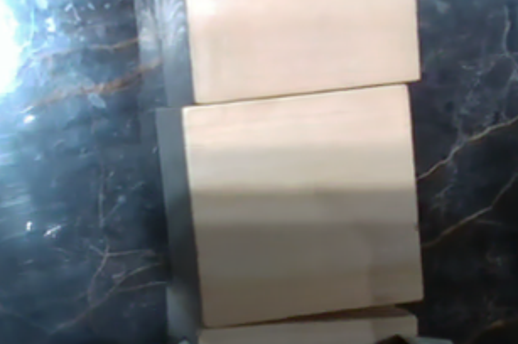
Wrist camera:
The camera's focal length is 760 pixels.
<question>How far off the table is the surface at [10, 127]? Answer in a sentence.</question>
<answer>Relative to the table, the height of the surface at [10, 127] is 0.0 cm.</answer>
